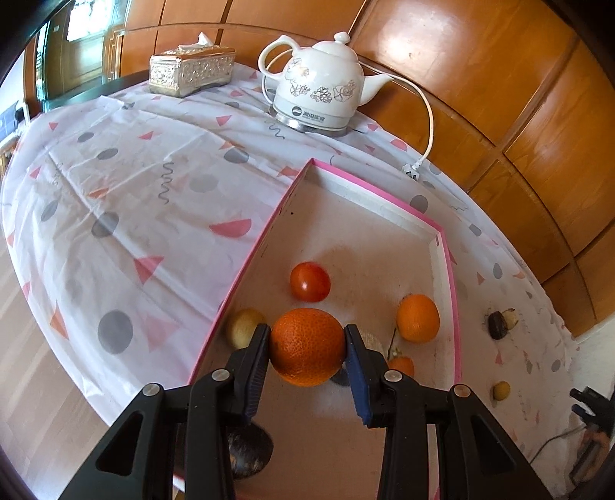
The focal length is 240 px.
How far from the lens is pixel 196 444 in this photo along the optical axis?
42mm

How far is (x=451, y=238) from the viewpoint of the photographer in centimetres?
32.7

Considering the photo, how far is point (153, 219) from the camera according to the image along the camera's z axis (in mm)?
175

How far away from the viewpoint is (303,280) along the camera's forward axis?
0.164 meters

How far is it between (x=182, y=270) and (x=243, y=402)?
0.421 ft

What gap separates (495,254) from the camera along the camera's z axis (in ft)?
1.122

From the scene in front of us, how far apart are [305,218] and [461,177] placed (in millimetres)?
416

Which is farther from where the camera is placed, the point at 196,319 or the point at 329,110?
the point at 329,110

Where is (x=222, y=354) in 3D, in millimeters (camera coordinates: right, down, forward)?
(-53, 56, 138)

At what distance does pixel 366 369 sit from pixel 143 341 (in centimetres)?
13.9

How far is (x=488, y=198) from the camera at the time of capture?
0.400 metres

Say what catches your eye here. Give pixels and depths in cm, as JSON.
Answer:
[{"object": "pink-rimmed box", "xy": [371, 221], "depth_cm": 26.1}]

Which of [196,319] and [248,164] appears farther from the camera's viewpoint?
[248,164]

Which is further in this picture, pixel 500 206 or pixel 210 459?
pixel 500 206

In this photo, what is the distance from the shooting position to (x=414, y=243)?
26.7 centimetres

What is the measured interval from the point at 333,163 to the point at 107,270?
0.285 meters

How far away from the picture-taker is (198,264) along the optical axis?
6.65 inches

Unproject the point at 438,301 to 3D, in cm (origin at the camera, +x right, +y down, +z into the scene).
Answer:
(14.1, 3.6, 22.2)
